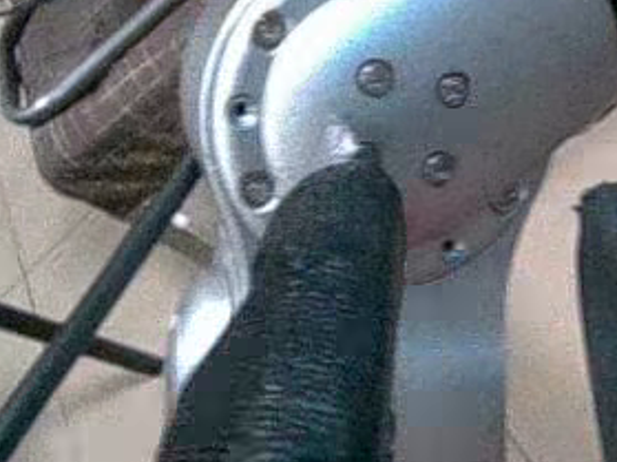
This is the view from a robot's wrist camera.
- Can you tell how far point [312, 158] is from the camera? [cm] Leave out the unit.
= 14.9
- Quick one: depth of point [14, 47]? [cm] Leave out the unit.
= 107.6
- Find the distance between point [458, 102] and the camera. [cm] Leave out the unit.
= 15.0
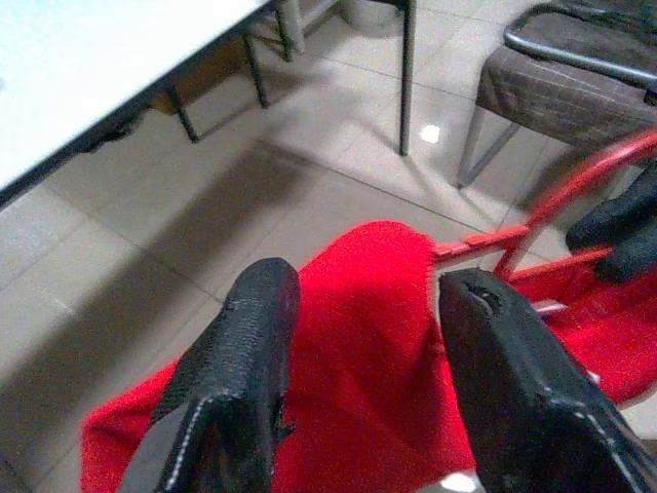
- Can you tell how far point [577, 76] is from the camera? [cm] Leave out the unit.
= 87.0
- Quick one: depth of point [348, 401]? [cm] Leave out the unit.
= 11.0
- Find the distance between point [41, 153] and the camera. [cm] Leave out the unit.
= 40.3
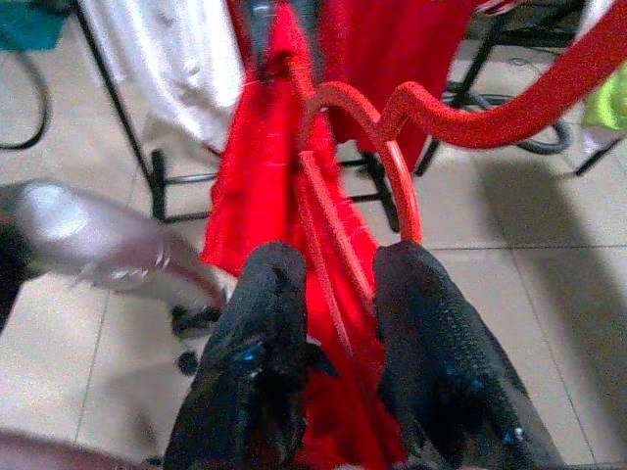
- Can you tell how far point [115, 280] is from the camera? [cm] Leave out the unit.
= 43.7
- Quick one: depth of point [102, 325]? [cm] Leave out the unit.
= 92.7
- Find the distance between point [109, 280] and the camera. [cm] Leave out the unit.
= 43.3
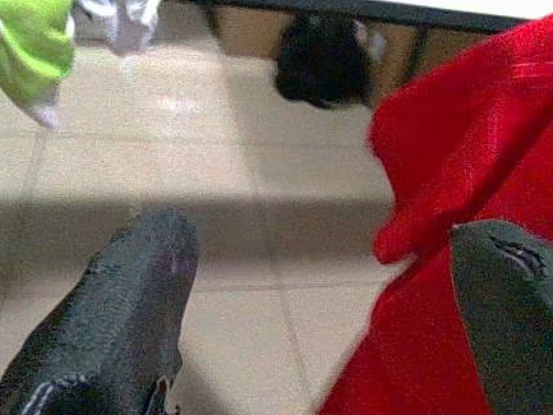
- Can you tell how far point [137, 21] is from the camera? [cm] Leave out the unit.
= 43.7
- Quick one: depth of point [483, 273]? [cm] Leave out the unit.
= 8.6
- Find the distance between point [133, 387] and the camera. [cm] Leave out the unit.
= 6.7
